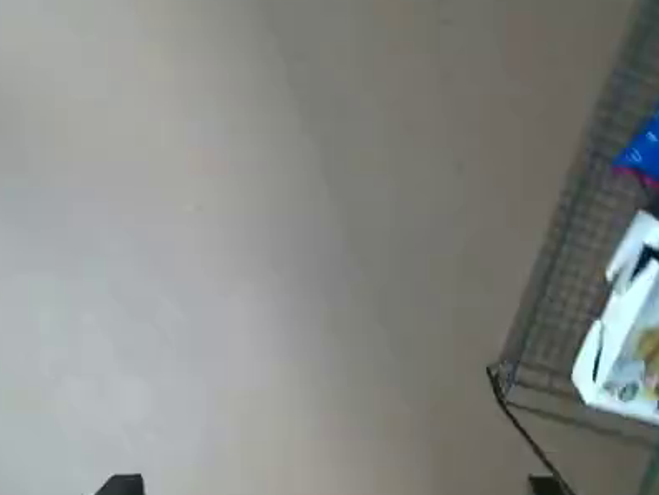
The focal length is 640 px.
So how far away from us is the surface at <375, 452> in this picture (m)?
0.598
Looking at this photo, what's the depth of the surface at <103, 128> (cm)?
55.4
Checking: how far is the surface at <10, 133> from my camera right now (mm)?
563
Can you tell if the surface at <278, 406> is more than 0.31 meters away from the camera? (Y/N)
Y.
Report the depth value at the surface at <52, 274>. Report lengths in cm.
58.9
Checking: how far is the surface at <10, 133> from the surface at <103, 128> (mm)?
81
